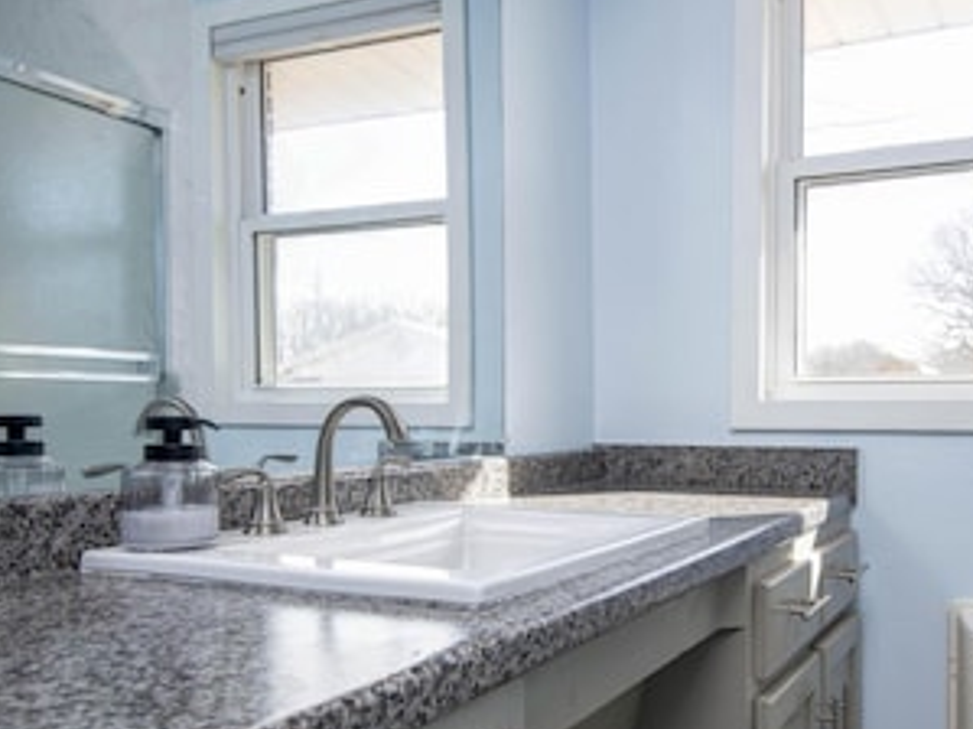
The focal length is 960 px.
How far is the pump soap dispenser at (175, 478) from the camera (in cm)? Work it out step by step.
Endpoints: (168, 404), (168, 552)
Actual size ≈ 17.1 cm
Size in the image = 552 − 404 = 148 px
Distance from the camera = focal length × actual size ÷ size in the image = 960 × 17.1 ÷ 148 = 110.9 cm
